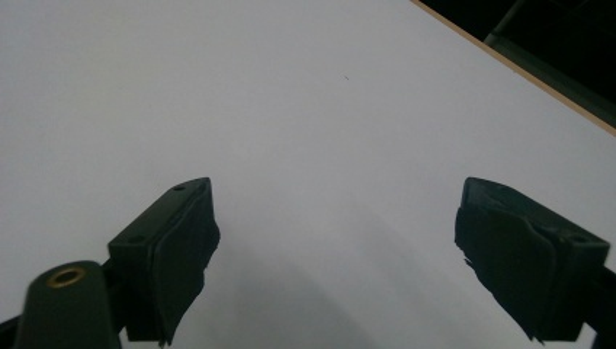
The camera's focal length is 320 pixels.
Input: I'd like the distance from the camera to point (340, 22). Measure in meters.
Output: Approximately 0.293 meters.
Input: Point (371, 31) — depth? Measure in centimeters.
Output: Depth: 30.2 centimeters.
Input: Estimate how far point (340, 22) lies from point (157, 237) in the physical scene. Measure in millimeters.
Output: Straight line: 283 millimeters.
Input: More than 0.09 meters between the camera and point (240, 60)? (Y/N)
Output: Y
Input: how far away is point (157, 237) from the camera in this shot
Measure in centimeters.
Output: 6.3 centimeters or so.
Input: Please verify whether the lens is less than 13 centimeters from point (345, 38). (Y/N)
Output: N
